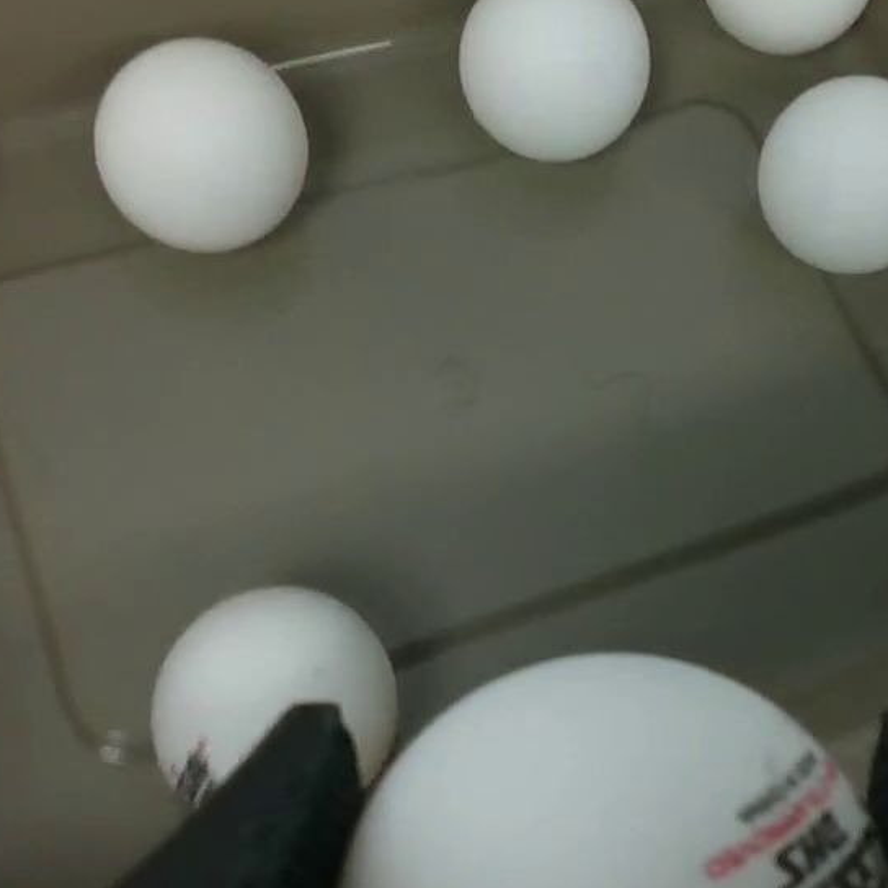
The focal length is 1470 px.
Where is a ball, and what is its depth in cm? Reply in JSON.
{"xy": [617, 854], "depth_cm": 8.6}
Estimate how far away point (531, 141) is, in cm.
30.2
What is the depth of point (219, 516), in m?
0.26
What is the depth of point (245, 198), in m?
0.28
